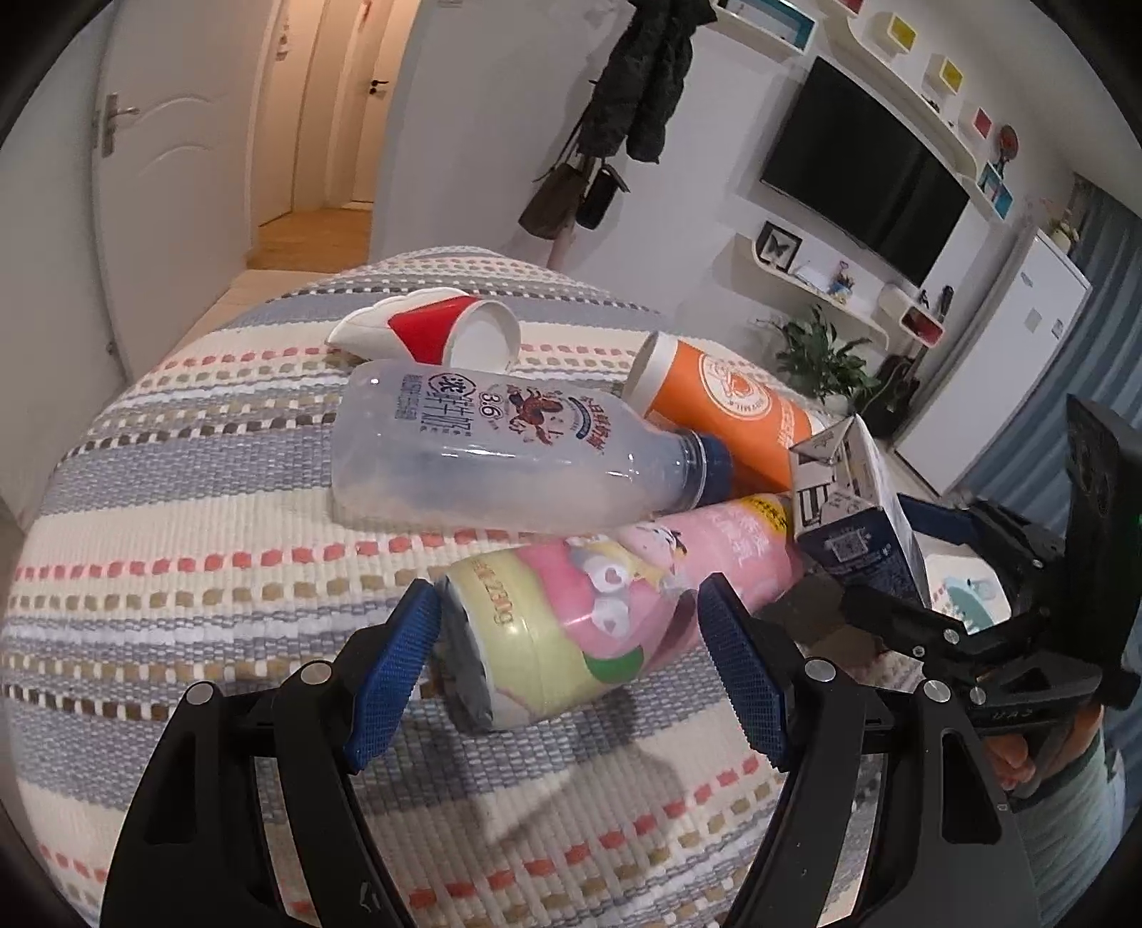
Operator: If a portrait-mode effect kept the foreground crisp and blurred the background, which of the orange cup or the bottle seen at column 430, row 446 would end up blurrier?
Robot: The orange cup.
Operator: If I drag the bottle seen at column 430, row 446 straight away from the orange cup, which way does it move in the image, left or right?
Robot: Left.
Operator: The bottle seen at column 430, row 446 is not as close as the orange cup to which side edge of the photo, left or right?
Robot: Right.
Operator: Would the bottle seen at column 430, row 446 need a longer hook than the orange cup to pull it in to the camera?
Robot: No.
